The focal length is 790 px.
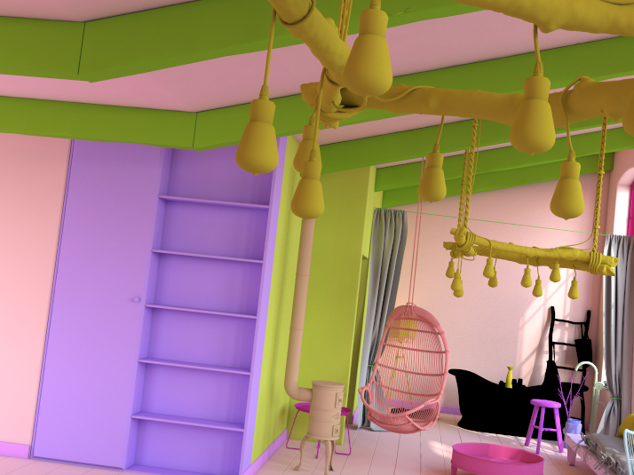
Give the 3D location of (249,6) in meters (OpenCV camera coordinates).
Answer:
(-0.33, -1.14, 3.90)

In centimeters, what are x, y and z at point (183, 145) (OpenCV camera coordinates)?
(-101, -70, 600)

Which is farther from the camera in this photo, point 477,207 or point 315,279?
point 477,207

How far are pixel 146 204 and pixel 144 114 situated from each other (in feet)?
3.34

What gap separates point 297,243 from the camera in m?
8.25

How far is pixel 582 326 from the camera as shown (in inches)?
454

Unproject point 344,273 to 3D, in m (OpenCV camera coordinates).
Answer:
(0.30, 0.41, 8.78)

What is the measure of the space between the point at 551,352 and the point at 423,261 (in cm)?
229

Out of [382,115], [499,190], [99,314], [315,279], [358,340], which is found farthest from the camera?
[499,190]

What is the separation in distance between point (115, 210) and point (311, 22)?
5249 mm

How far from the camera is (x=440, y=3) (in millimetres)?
3776

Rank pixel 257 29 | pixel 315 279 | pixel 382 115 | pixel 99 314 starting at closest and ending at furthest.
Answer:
pixel 257 29 → pixel 382 115 → pixel 99 314 → pixel 315 279

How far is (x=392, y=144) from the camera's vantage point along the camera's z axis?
783 cm

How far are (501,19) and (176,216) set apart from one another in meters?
3.43

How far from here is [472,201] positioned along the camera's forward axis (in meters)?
11.9

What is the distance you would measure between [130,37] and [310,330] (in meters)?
5.31

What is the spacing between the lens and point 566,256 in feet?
23.3

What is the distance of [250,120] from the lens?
1.84 m

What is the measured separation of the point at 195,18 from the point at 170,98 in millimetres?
1752

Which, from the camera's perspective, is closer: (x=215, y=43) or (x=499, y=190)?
(x=215, y=43)

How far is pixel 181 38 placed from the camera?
3931mm

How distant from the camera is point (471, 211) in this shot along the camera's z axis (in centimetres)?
1187
